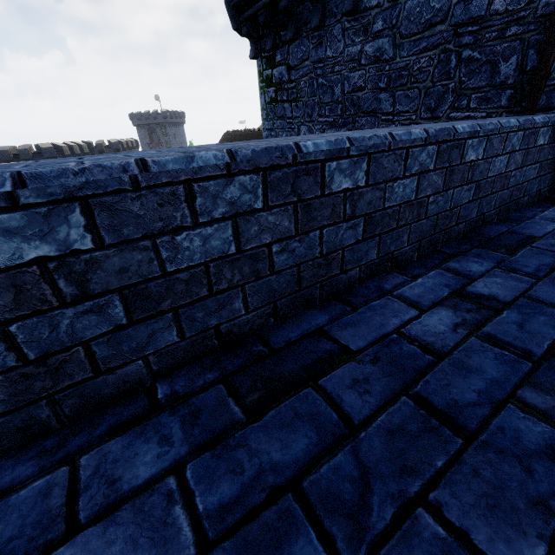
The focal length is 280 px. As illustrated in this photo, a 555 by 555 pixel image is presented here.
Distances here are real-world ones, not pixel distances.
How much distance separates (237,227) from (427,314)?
4.28 ft

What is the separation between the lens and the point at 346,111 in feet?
21.9

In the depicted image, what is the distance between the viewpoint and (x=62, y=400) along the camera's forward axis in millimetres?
1190

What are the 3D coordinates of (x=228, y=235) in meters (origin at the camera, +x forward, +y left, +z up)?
(1.35, 0.24, 0.20)

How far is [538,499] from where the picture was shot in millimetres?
877

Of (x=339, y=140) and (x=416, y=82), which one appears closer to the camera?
(x=339, y=140)

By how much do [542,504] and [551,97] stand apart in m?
5.08

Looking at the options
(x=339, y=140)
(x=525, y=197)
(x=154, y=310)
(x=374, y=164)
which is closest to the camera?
(x=154, y=310)

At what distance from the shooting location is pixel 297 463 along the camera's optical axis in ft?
3.34

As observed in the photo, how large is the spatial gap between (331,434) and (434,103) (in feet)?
20.0

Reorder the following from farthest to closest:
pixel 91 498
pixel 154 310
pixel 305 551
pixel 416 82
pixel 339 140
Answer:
pixel 416 82
pixel 339 140
pixel 154 310
pixel 91 498
pixel 305 551

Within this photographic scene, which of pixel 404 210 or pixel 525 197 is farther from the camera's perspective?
pixel 525 197

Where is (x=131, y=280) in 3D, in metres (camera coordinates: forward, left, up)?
(1.17, 0.62, -0.01)

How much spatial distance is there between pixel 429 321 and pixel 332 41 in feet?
24.3

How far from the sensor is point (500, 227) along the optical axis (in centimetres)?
294

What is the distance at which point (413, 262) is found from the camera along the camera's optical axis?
95.2 inches

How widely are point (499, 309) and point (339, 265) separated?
1.04m

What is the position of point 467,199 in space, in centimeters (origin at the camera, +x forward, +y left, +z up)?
(258, -177, 72)

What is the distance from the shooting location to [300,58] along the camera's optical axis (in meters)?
7.34

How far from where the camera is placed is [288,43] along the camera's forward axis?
24.7 ft

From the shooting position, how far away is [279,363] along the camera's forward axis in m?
1.48

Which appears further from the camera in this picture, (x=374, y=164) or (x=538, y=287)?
(x=538, y=287)

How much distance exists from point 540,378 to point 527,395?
16cm
